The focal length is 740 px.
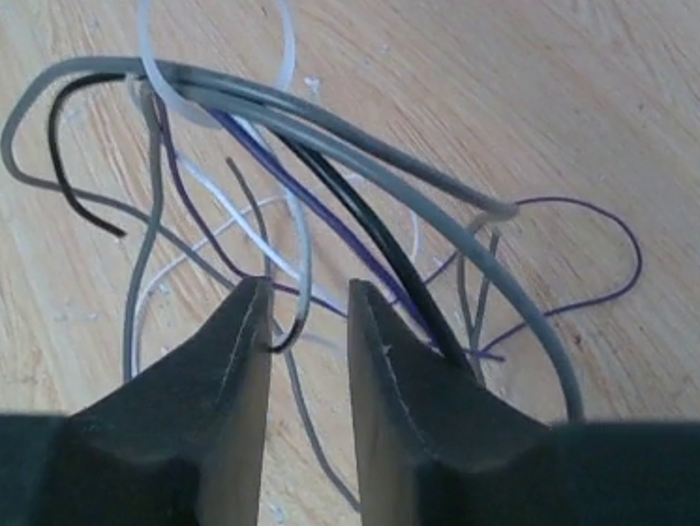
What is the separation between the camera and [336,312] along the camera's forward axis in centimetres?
32.6

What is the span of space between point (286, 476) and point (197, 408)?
22.8 centimetres

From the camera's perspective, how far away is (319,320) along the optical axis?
326 mm

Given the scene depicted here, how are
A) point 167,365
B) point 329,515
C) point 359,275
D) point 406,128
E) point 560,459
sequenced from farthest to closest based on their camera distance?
point 406,128
point 359,275
point 329,515
point 167,365
point 560,459

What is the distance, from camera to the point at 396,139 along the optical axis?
1.182 feet

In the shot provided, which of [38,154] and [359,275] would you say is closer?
[359,275]

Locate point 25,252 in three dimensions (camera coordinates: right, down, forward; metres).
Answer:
(-0.156, -0.005, 0.351)

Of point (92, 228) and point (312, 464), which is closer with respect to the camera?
point (312, 464)

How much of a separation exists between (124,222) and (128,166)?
32mm

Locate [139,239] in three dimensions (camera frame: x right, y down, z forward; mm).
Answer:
(-100, -11, 349)

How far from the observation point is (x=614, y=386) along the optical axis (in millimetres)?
304

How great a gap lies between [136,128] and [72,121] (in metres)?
0.04

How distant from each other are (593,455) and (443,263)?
298 mm

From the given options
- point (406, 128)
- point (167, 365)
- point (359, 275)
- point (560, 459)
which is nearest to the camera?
point (560, 459)

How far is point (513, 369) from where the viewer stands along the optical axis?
31.0 centimetres

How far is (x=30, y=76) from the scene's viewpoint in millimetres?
396

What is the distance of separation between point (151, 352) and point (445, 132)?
173 millimetres

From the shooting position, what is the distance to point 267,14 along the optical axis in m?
0.40

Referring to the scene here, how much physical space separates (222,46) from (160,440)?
354mm

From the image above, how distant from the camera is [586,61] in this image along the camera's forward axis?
371mm

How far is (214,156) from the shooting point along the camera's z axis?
0.36 metres

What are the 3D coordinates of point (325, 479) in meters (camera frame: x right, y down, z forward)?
(-0.010, 0.085, 0.298)

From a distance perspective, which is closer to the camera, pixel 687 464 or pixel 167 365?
pixel 687 464
